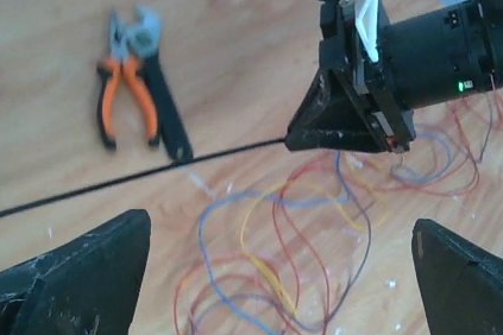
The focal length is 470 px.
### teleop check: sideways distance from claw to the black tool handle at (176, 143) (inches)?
left: 4.2

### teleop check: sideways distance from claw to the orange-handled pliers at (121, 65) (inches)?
left: 6.4

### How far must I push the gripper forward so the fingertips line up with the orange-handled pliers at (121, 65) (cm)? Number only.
28.5

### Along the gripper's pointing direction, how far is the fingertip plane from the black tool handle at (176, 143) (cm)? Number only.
22.5

